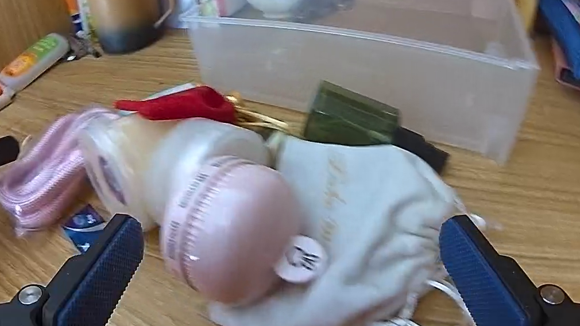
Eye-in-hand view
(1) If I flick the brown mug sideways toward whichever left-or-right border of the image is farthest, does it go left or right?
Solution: Right
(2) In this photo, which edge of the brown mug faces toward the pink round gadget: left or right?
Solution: Right
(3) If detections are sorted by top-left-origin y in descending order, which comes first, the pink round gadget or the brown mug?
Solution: The pink round gadget
